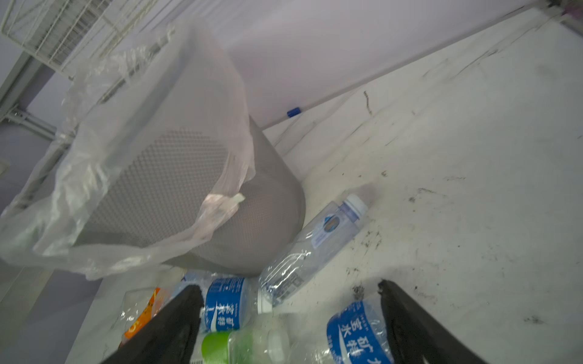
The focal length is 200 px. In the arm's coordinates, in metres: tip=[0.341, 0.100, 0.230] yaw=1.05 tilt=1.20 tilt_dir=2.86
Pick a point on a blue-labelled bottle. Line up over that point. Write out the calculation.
Blue-labelled bottle: at (356, 334)
Going straight down, the gripper lands at: (368, 319)
Offset right in the picture ≈ -0.013 m
Offset up in the picture ≈ -0.011 m
Picture right, in the arm's axes = (cos(yaw), sin(yaw)) = (cos(1.05), sin(1.05)) = (0.498, 0.867)
Picture up, in the arm's axes = (-sin(yaw), cos(yaw)) = (-0.867, 0.498)
Move = offset right × picture right + offset up × picture up = -0.013 × (0.498, 0.867) + (-0.011) × (-0.867, 0.498) = (0.003, -0.017) m
New position = tip + move = (0.341, 0.100) + (0.003, -0.017) = (0.344, 0.083) m
Distance to move = √(0.003² + (-0.017)²) = 0.017 m
Lined up already (within 0.02 m)? 0.017 < 0.02, so yes
